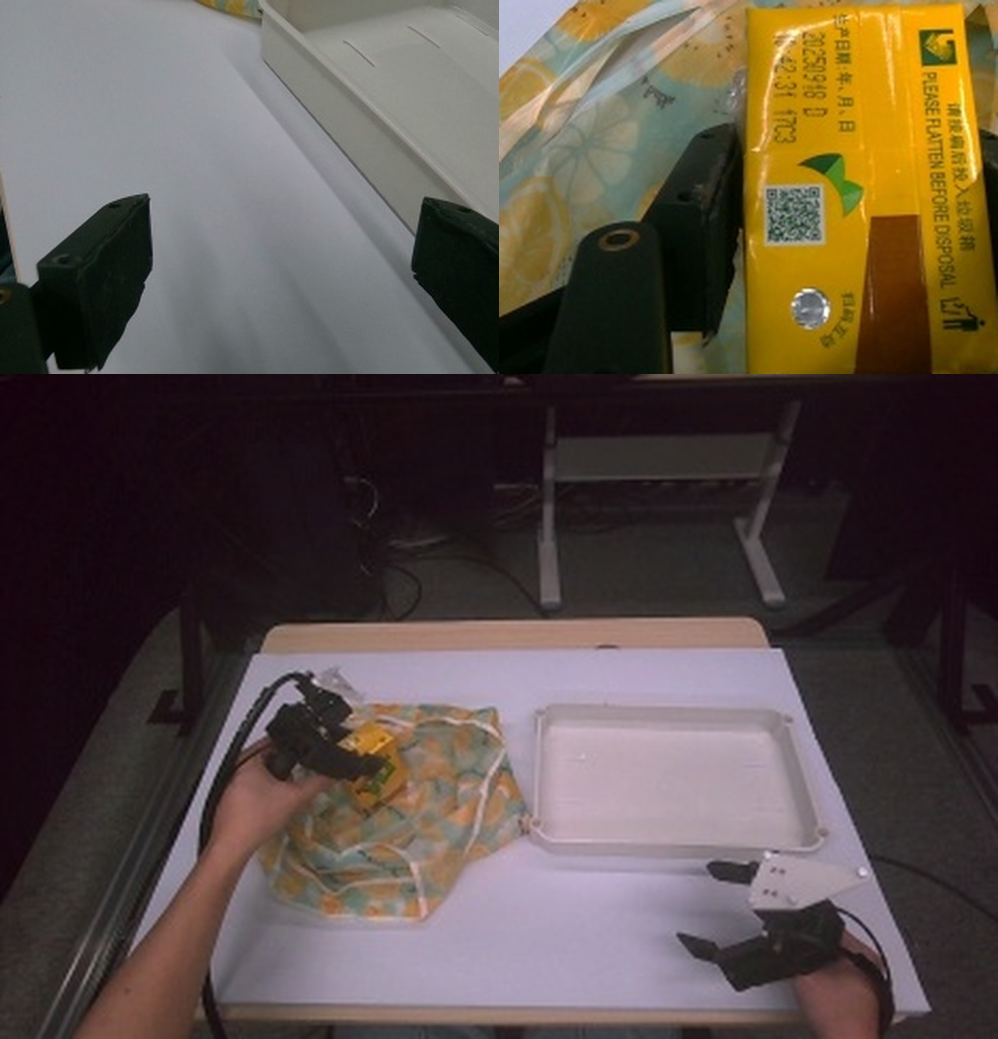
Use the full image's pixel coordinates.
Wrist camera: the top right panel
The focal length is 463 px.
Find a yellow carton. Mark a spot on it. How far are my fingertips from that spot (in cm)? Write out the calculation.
Where the fingertips would meet: at (842, 160), depth ≈ 11.4 cm
Yellow carton: at (862, 183), depth ≈ 8.1 cm
Forward = object depth - fingertip depth = 8.1 - 11.4 = -3.3 cm
Right of the fingertips ≈ 0.1 cm
Down from the fingertips ≈ 0.2 cm
Total distance = √(forward² + right² + down²) = √((-3.3)² + 0.1² + 0.2²) = 3.3 cm
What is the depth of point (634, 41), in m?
0.177
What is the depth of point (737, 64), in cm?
18.0
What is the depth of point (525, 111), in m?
0.165
